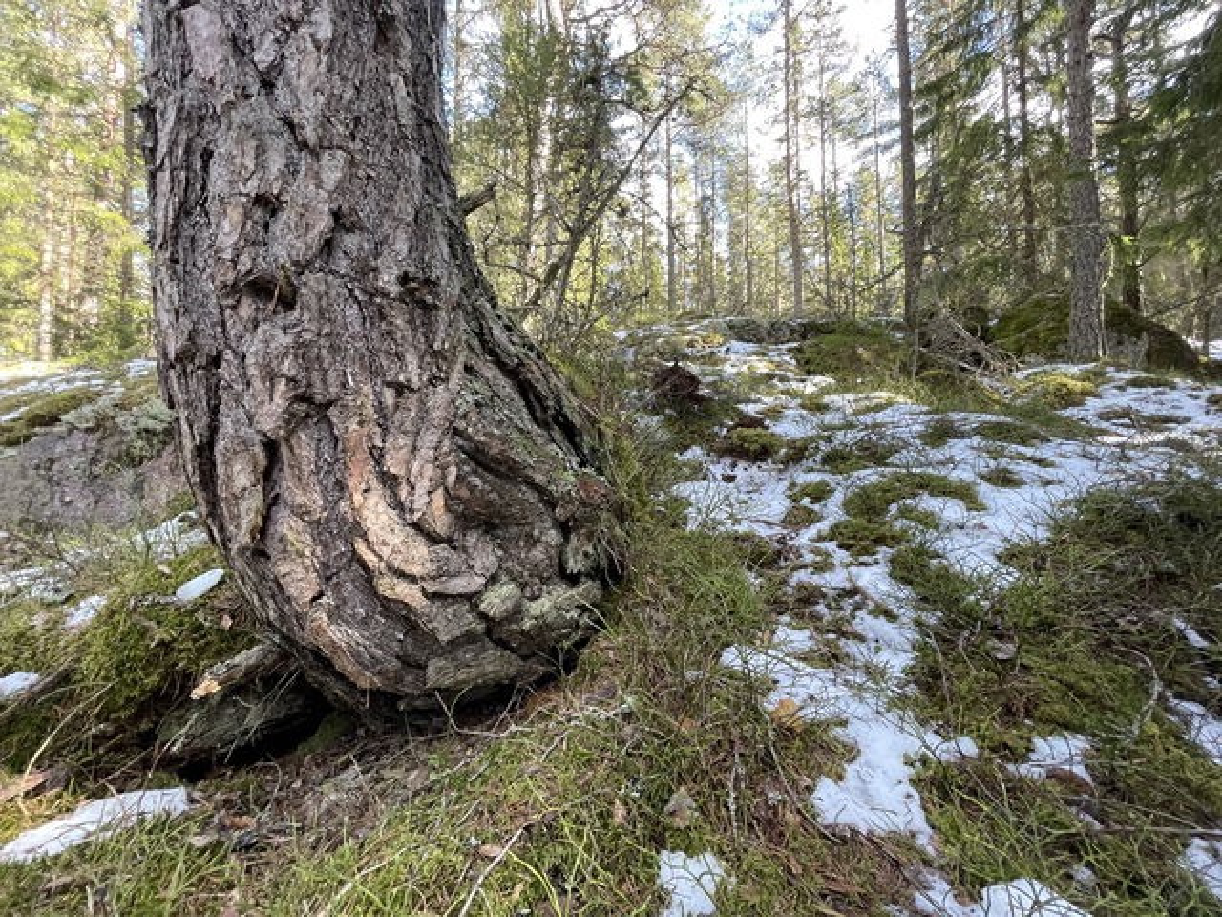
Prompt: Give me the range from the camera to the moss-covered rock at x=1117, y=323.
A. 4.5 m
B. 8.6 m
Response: A.

